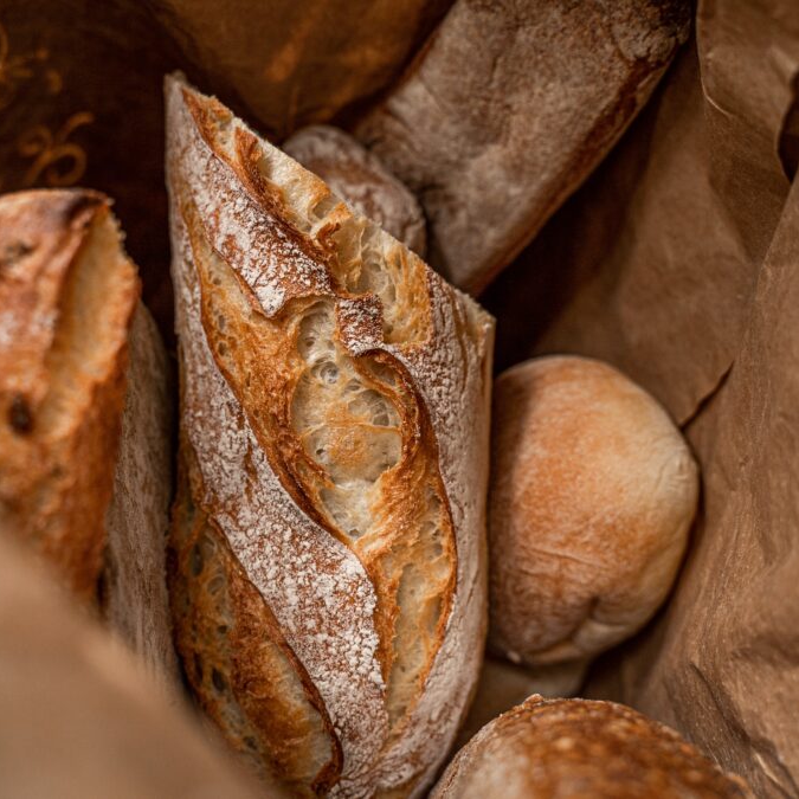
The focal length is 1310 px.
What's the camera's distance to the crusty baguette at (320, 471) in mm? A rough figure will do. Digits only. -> 340
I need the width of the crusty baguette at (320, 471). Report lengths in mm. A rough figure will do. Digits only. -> 83
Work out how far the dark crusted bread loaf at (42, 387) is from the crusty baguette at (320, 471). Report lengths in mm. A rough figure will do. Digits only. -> 94
